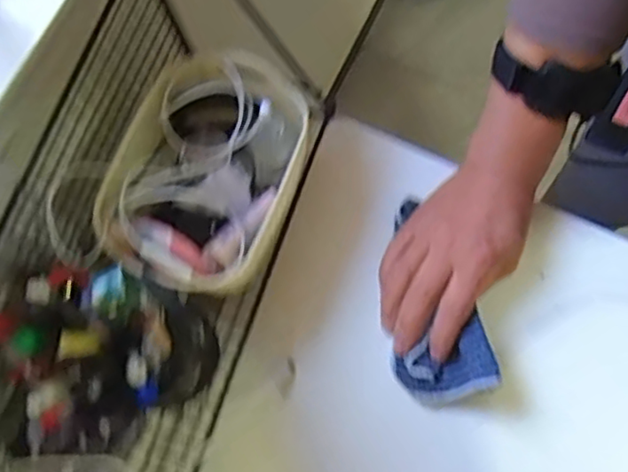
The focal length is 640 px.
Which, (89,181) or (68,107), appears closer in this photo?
(68,107)

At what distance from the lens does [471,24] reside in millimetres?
1373

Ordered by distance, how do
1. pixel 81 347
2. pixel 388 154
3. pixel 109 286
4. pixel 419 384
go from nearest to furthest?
1. pixel 109 286
2. pixel 81 347
3. pixel 419 384
4. pixel 388 154

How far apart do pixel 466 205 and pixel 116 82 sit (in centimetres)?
24.7

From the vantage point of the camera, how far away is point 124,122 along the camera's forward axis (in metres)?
0.41

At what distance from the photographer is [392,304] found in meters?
0.46

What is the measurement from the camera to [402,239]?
46.3 cm

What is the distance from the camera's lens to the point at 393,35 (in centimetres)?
139.8

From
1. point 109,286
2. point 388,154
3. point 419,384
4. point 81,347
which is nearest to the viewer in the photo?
point 109,286

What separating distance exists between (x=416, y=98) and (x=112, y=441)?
110.5 cm

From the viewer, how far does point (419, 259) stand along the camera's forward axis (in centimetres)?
44.7

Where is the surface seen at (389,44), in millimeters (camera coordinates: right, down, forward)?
(167, -420, 1395)

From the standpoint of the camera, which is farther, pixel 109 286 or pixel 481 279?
pixel 481 279

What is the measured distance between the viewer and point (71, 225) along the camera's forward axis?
39.9cm

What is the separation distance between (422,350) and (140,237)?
209mm

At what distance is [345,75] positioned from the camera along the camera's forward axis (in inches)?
53.24

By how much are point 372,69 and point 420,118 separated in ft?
0.52

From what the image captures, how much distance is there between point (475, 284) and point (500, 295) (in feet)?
0.20

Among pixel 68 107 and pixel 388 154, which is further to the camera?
pixel 388 154

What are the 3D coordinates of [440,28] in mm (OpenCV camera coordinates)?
(276, -452, 1385)

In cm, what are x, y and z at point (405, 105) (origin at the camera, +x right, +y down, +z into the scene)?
(19.7, -28.0, 136.0)

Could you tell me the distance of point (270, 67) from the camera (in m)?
0.43

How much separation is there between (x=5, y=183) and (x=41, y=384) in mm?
108
